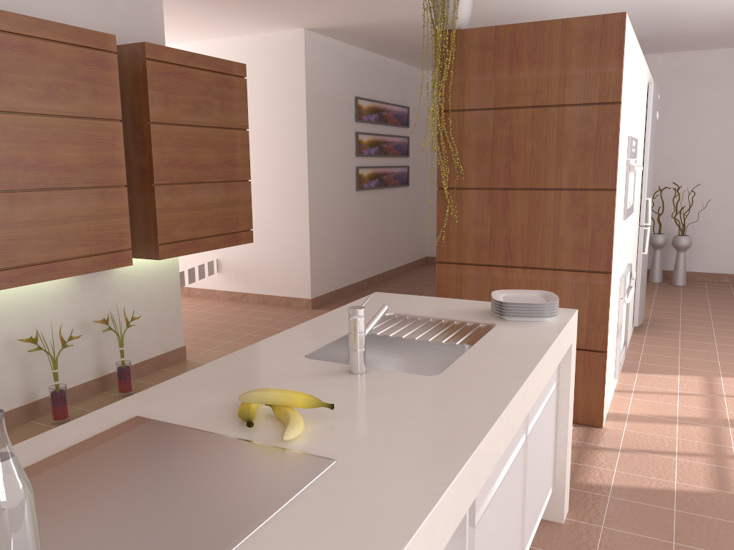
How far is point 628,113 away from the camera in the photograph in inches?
133

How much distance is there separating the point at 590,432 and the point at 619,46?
1.85 metres

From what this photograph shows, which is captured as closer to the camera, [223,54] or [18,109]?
[18,109]

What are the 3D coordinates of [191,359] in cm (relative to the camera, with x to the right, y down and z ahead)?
(-123, 59, 444)

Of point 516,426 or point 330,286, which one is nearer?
point 516,426

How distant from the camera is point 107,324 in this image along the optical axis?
3.62 meters

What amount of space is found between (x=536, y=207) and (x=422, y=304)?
1.08 metres

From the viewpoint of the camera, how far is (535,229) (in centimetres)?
321

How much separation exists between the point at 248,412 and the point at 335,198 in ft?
16.4

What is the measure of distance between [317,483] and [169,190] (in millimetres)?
2939

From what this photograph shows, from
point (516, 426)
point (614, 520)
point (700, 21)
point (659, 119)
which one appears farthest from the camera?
point (659, 119)

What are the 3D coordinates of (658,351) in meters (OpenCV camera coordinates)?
(2.07, 0.54, 4.51)

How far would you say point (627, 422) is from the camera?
10.8 ft

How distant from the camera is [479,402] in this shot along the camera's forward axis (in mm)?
1435

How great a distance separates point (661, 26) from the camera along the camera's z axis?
556 centimetres

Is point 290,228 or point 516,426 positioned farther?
point 290,228

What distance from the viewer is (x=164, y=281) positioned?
421cm

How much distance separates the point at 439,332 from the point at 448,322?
5.4 inches

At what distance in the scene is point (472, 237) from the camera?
3.36 meters

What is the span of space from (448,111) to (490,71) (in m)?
0.29

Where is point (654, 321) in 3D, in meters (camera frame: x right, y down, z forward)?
(2.43, 0.39, 5.36)

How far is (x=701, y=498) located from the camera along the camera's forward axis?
254 cm

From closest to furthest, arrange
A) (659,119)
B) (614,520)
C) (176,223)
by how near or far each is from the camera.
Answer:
1. (614,520)
2. (176,223)
3. (659,119)
